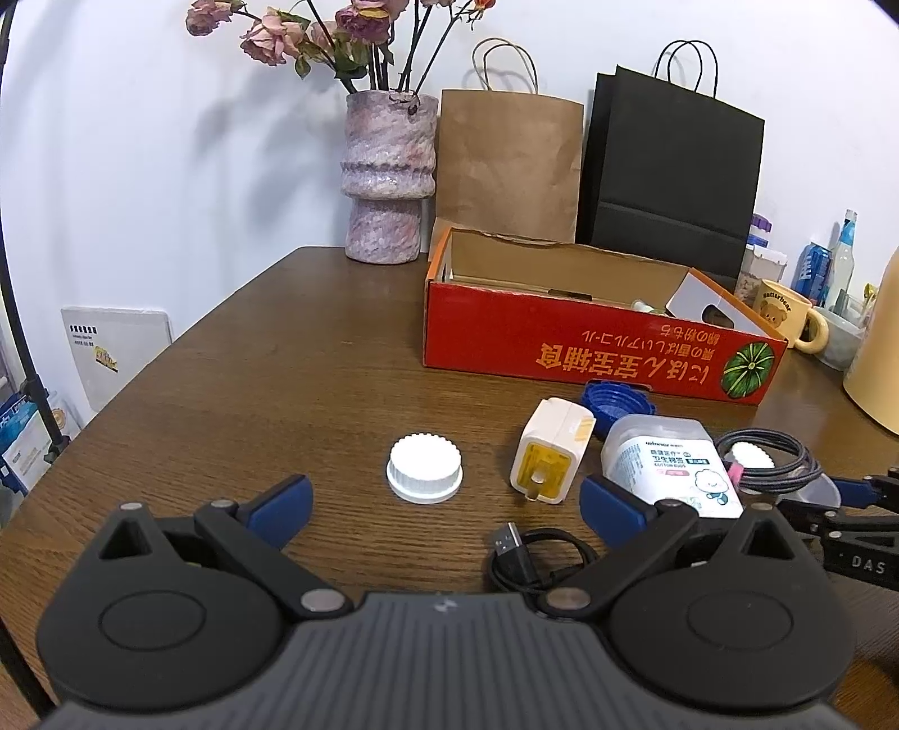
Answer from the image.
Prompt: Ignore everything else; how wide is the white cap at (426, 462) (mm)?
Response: Roughly 39 mm.

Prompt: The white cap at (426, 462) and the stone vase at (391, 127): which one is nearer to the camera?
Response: The white cap.

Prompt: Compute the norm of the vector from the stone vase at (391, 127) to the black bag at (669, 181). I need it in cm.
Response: Roughly 38 cm.

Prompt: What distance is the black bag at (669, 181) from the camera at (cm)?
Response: Roughly 47 cm.

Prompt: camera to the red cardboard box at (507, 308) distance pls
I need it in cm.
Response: Roughly 29 cm.

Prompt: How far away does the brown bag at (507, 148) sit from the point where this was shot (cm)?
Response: Roughly 52 cm.

